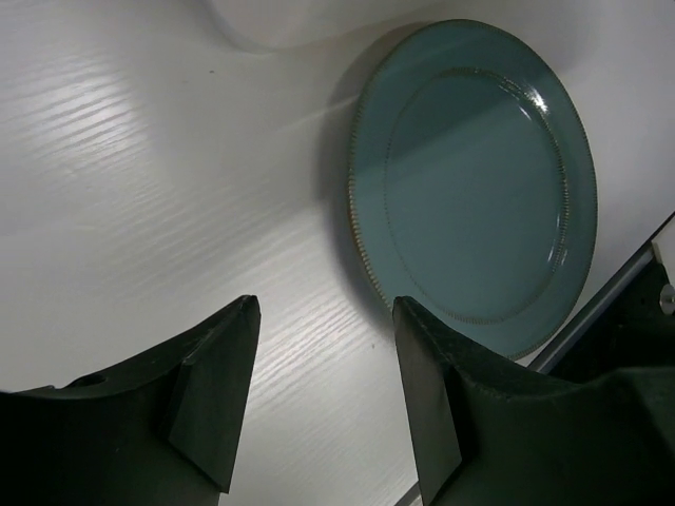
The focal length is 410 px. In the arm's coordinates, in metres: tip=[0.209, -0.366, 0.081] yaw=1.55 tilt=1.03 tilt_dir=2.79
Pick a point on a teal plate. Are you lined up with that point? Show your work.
Teal plate: at (475, 200)
Where the gripper would land if it went straight down: (265, 297)
Offset right in the image ≈ 0.141 m
Offset up in the image ≈ 0.061 m
Image right, in the arm's axes = (cos(yaw), sin(yaw)) = (cos(1.55), sin(1.55)) = (0.021, 1.000)
Image up, in the arm's axes = (-sin(yaw), cos(yaw)) = (-1.000, 0.021)
Move = offset right × image right + offset up × image up = 0.141 × (0.021, 1.000) + 0.061 × (-1.000, 0.021) = (-0.058, 0.142) m
New position = tip + move = (0.209, -0.366) + (-0.058, 0.142) = (0.151, -0.224) m
Length of the move = √((-0.058)² + 0.142²) = 0.153 m
Lined up (within 0.02 m)? 0.153 ≥ 0.02, so no
